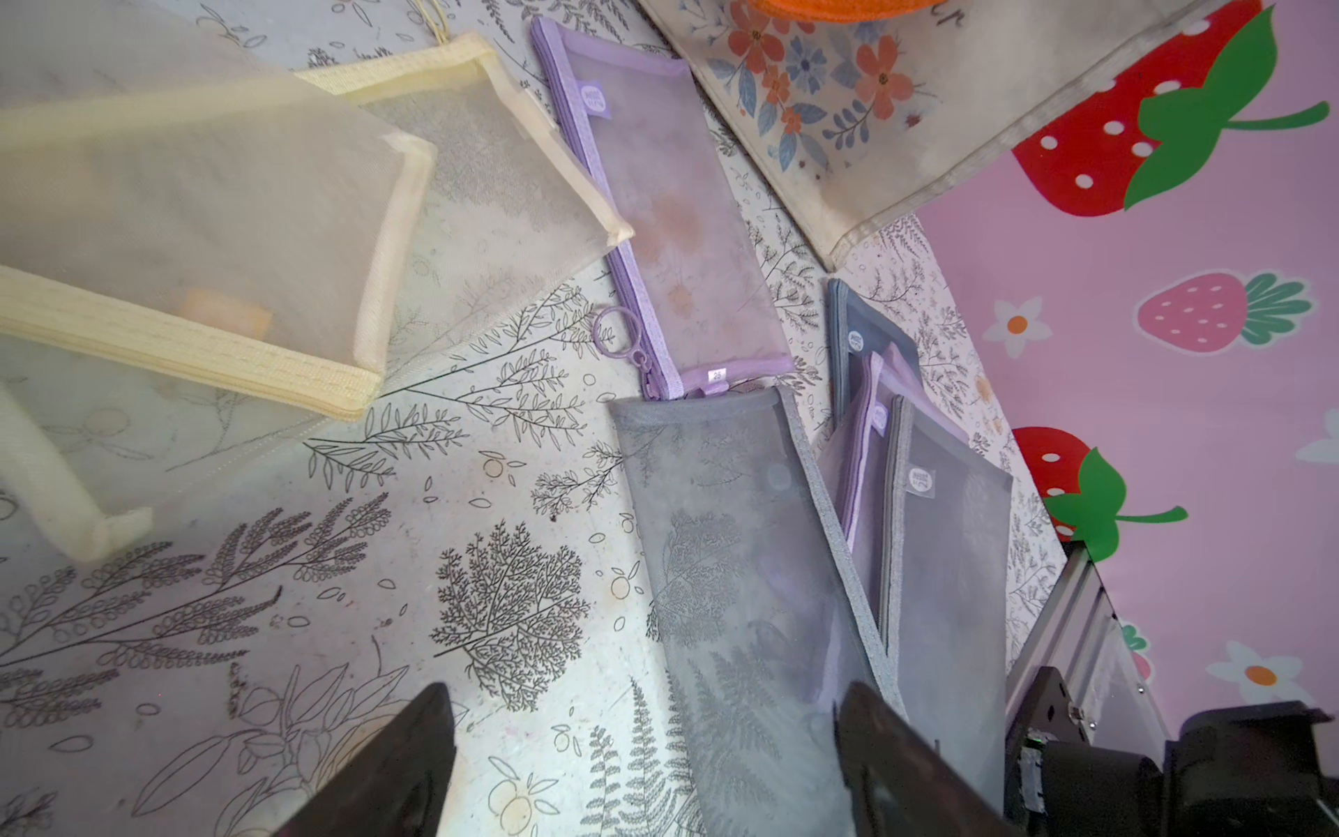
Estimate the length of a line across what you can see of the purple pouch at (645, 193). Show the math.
Actual span: about 21.7 cm
Opposite edges: (598, 38), (707, 394)
Span in pixels = sqrt((707 - 598)^2 + (394 - 38)^2) = 372 px
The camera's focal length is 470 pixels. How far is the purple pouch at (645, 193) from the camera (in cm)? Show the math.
Depth = focal length * actual span / span in pixels = 470 * 21.7 / 372 = 27.4 cm
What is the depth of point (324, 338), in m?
0.164
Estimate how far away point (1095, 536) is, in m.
0.497
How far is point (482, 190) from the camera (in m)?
0.217
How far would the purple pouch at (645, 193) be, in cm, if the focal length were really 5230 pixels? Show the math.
Depth = focal length * actual span / span in pixels = 5230 * 21.7 / 372 = 305.1 cm
